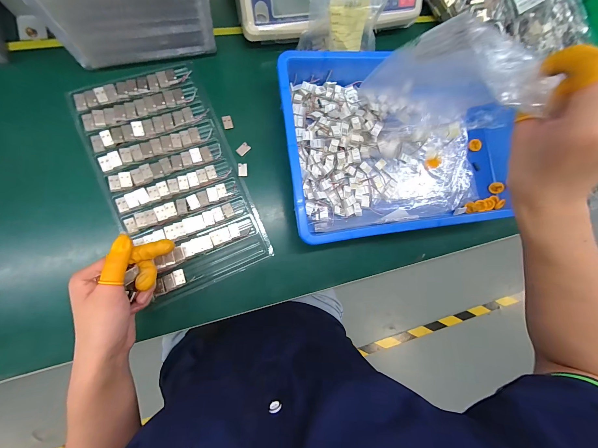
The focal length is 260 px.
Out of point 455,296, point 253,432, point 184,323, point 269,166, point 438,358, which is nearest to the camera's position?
point 253,432

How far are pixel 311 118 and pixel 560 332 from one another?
1.258 feet

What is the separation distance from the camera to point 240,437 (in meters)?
0.188

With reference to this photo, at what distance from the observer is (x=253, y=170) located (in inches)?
14.29

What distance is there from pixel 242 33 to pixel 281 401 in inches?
17.79

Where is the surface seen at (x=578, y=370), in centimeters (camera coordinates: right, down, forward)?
(28.5, 14.9, 26.3)

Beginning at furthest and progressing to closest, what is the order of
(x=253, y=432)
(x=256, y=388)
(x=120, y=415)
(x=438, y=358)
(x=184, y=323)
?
(x=438, y=358)
(x=184, y=323)
(x=120, y=415)
(x=256, y=388)
(x=253, y=432)

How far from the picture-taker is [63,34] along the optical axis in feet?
0.925

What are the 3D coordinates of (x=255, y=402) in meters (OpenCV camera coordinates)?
(-0.037, 0.149, 0.216)

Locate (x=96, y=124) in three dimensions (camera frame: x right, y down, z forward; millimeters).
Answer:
(-255, -125, 324)

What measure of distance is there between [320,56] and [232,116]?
0.141 metres

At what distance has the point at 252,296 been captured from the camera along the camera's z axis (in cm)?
35.1

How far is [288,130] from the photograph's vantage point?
0.317 metres

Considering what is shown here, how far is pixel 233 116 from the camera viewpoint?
36.5cm

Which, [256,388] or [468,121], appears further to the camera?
[468,121]

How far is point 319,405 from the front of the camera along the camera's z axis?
0.208 m

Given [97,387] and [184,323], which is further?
[184,323]

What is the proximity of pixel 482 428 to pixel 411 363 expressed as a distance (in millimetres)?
980

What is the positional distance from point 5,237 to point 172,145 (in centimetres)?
22.8

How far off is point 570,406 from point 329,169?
0.333 m

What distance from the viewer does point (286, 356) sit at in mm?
283

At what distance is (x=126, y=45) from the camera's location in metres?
0.315
